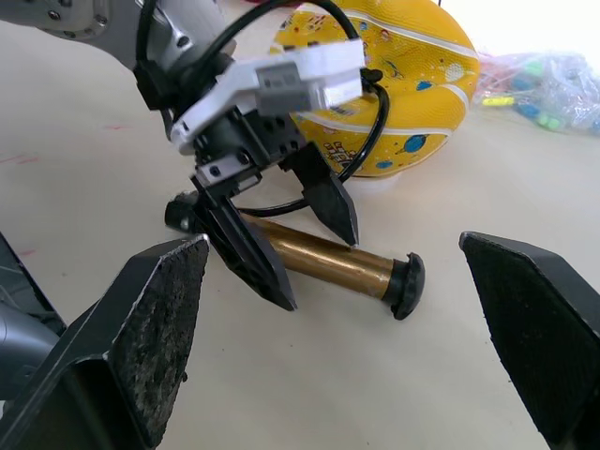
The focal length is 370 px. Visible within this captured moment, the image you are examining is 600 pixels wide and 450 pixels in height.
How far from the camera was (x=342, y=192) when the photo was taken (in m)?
0.258

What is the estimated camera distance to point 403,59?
0.298 meters

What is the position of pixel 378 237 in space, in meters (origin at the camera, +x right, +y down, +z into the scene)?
(0.063, 0.013, 0.301)

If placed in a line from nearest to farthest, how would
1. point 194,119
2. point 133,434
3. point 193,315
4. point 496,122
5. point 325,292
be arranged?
point 133,434, point 193,315, point 194,119, point 325,292, point 496,122

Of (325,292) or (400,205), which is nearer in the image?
(325,292)

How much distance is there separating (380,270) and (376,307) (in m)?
0.025

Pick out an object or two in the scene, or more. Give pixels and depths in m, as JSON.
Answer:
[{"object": "pump", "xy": [323, 262], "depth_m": 0.262}]

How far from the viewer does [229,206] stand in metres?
0.205

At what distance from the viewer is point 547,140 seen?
459 mm

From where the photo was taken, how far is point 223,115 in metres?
0.196

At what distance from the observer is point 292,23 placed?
33.3 cm

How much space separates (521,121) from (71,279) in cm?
54.1

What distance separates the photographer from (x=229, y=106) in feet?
0.619

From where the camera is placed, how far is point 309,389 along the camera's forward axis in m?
0.208

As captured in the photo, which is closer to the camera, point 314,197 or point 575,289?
point 575,289

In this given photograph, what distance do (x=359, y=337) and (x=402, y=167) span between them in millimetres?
158

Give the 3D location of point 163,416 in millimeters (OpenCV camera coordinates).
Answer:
(-27, 38, 71)

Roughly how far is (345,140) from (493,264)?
8.67 inches
